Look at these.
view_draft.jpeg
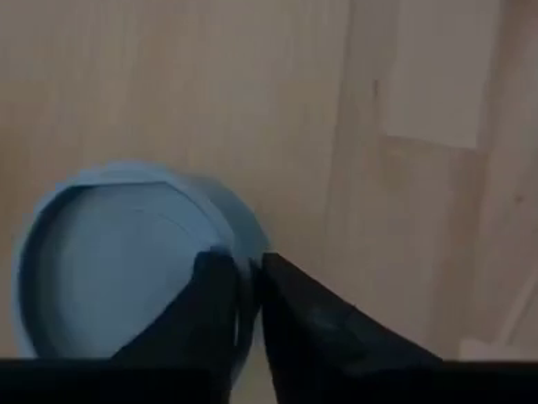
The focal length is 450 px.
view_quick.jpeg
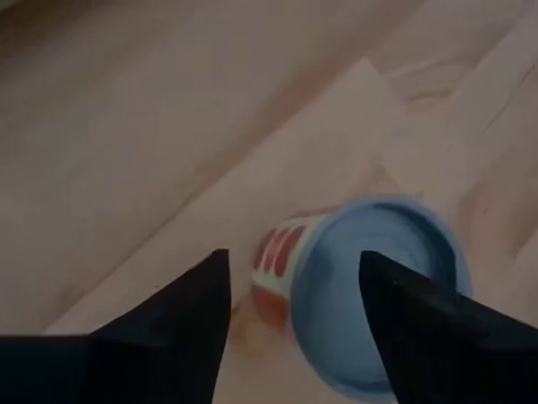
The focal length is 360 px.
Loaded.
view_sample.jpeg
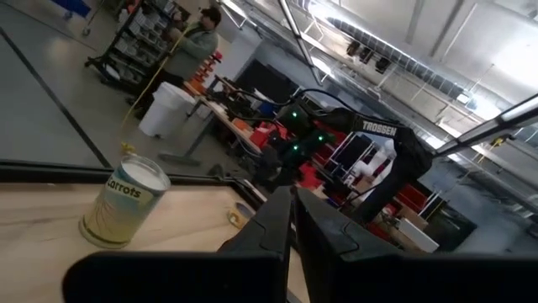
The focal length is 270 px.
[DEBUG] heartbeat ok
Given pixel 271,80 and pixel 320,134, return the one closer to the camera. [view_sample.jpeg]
It looks like pixel 320,134 is nearer.

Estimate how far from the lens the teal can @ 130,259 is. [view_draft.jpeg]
Its depth is about 111 millimeters.

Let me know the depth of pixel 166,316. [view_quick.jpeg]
Pixel 166,316 sits about 63 millimeters away.

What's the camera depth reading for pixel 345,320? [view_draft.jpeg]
73 millimeters or so.

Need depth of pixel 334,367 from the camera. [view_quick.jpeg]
The depth is 114 millimeters.

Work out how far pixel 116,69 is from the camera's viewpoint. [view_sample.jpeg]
I'd say 3816 millimeters.

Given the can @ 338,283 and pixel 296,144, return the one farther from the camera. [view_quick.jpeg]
Pixel 296,144, I'd say.

